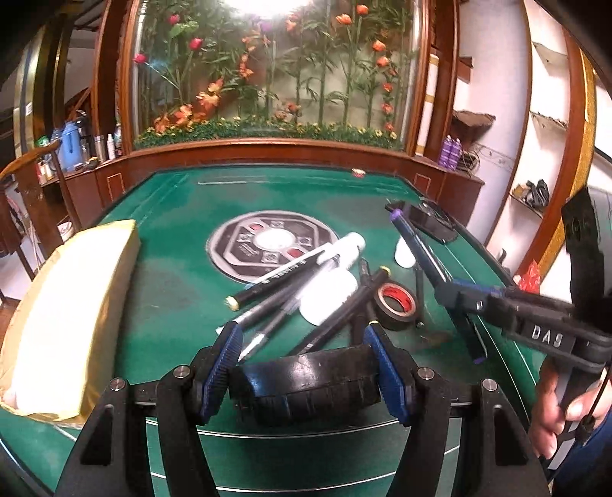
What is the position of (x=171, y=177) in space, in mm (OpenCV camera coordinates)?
(-378, -250, 572)

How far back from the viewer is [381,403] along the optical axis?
0.167m

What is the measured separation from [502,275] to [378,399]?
41.1 cm

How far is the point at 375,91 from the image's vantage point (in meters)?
1.105

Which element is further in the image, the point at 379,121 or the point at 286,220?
the point at 379,121

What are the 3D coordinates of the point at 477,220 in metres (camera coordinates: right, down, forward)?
(1.240, -0.312, 1.311)

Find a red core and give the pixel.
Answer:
(396, 306)

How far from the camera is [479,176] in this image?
48.50 inches

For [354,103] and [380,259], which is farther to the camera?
[354,103]

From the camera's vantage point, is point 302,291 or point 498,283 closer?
point 302,291

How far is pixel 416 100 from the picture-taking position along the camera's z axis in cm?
106.6

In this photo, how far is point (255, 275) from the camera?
283 millimetres

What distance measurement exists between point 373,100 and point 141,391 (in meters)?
1.591

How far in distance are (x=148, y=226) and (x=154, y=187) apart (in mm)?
238

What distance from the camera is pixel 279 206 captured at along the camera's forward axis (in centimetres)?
44.0

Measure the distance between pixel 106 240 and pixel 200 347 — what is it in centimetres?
21.7

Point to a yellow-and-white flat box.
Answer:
(69, 314)

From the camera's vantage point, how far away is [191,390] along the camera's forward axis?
0.216 ft

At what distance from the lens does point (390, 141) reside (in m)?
1.263
